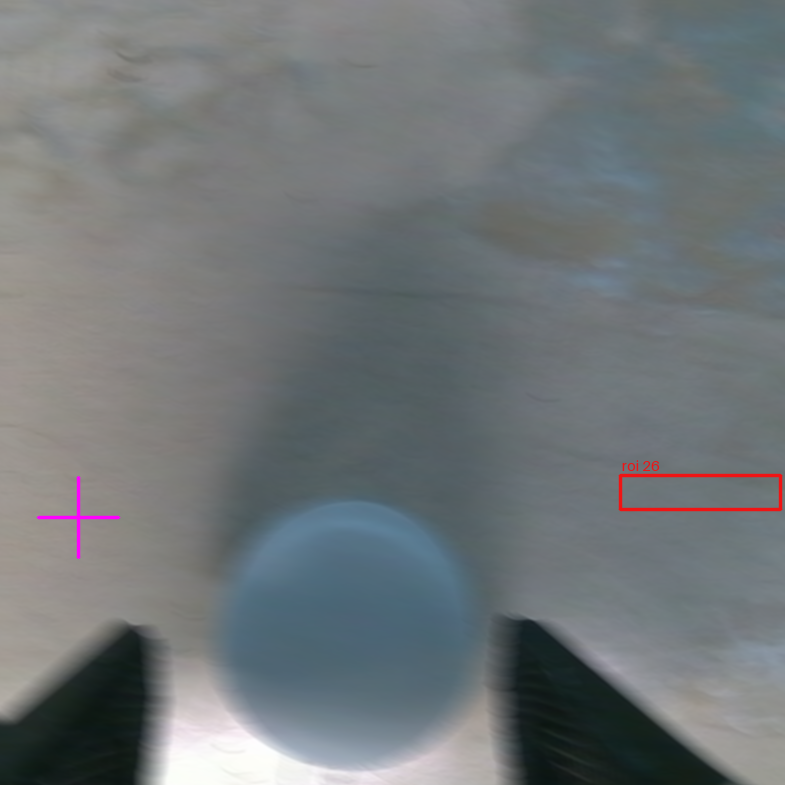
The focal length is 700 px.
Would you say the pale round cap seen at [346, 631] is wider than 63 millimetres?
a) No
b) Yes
a
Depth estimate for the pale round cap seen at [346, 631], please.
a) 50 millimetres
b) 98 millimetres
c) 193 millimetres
b
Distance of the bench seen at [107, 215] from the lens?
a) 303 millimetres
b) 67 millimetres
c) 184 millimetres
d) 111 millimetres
d
